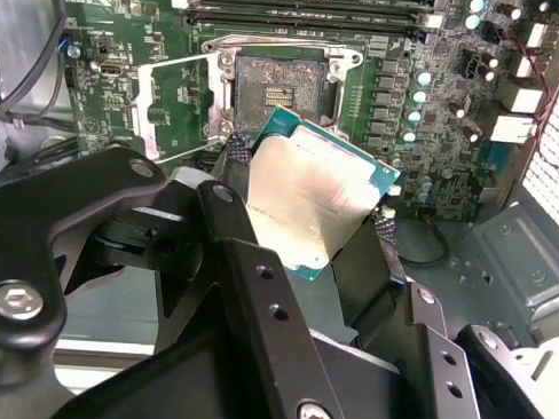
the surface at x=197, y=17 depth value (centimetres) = 28.1
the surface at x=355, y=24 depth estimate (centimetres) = 28.5
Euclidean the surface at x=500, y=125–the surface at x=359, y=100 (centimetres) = 9.0
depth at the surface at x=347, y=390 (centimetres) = 7.8
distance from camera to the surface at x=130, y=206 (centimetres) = 9.5
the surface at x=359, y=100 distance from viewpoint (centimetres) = 31.1
